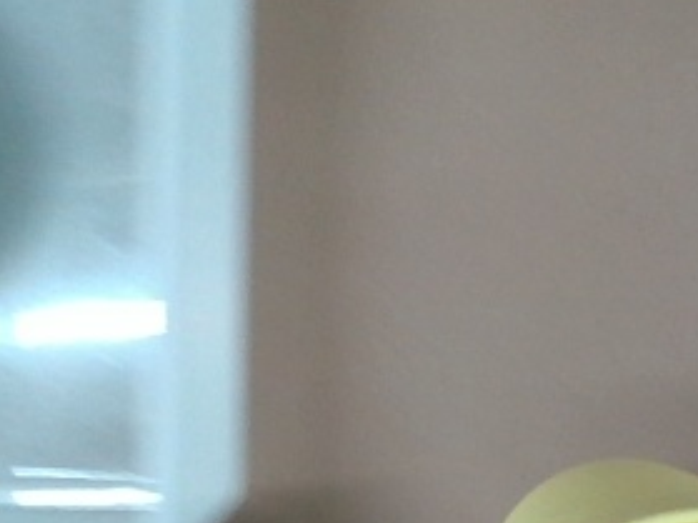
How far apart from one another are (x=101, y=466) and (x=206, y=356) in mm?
81

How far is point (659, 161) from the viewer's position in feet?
1.049

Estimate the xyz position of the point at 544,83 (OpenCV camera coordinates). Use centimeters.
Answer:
(6.6, -6.0, 32.9)

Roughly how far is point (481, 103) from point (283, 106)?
6.6cm

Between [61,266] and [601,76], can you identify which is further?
[61,266]

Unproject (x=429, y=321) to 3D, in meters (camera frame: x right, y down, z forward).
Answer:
(0.027, 0.020, 0.327)

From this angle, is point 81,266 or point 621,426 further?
point 81,266

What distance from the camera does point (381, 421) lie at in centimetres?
32.6

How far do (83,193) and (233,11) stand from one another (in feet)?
0.262

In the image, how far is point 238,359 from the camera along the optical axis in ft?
1.102

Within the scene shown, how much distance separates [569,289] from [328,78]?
4.23 inches

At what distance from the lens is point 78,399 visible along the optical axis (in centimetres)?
34.4

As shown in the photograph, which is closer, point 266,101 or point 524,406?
point 524,406

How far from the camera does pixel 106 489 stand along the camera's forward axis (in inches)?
13.34

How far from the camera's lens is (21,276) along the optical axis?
1.154ft

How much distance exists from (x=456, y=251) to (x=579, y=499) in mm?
165

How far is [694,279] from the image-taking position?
0.314 m

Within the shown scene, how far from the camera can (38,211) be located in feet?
1.158

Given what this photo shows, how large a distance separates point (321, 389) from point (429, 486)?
4.9 centimetres

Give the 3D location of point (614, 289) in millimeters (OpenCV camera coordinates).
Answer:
(89, 9, 318)

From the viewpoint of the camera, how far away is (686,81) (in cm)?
32.1
